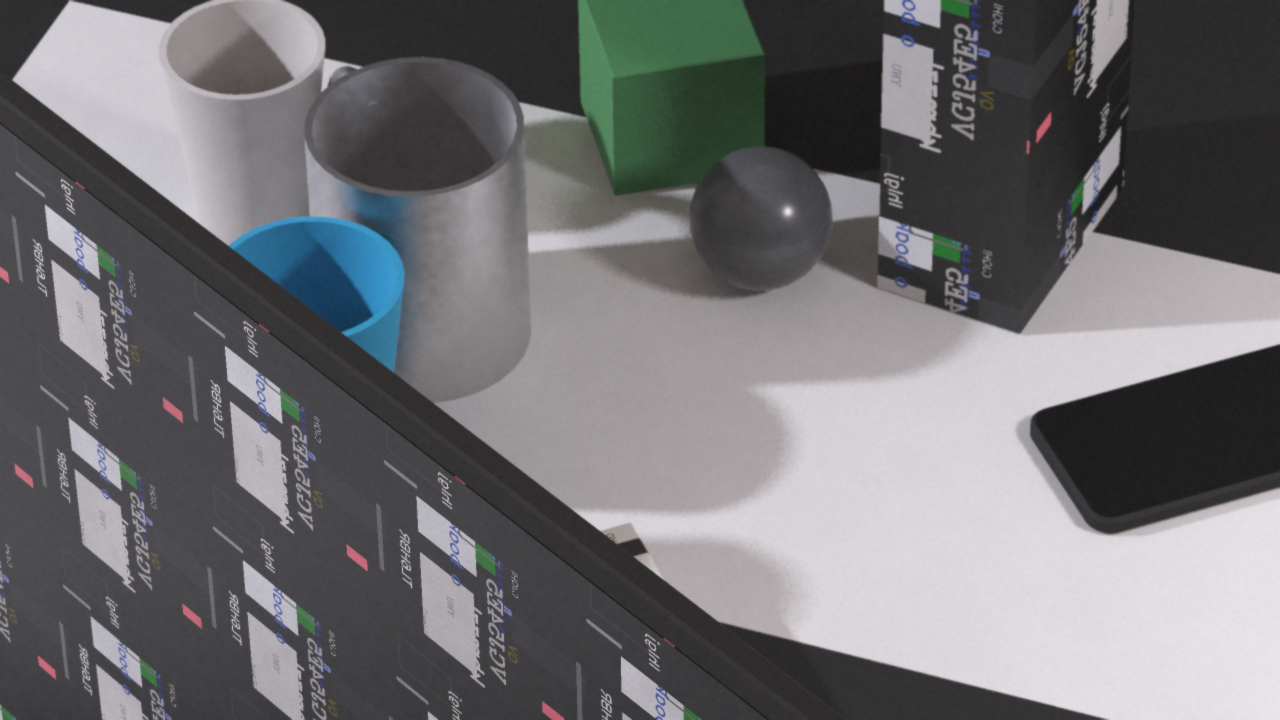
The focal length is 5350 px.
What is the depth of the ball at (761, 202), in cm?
209.5
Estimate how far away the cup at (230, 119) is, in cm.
214.0
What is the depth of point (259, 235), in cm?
201.3
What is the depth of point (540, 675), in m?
1.357
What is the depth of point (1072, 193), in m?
2.104
